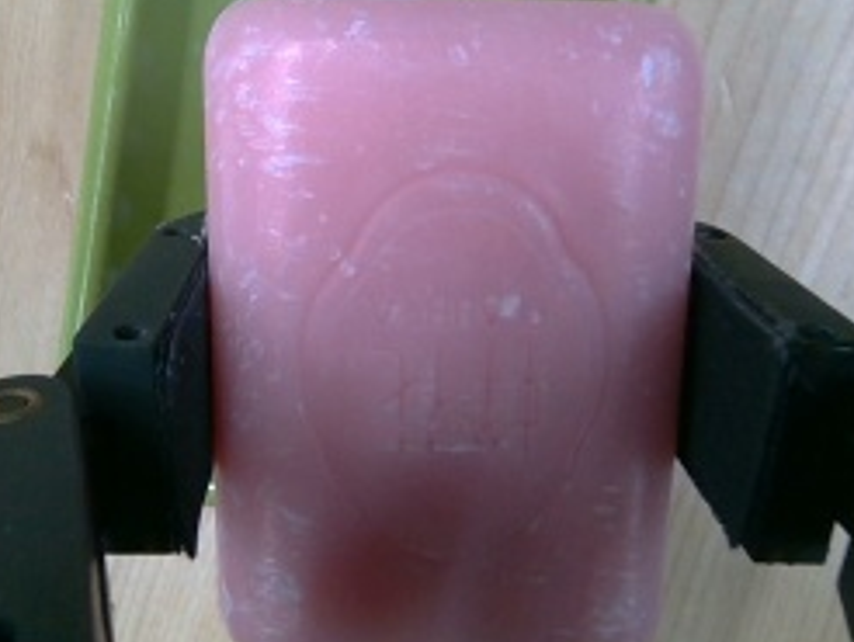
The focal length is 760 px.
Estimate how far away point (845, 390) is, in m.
0.064
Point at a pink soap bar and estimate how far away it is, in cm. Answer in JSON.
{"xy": [453, 140], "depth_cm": 6.5}
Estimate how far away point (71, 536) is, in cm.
5.2
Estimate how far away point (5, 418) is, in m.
0.065
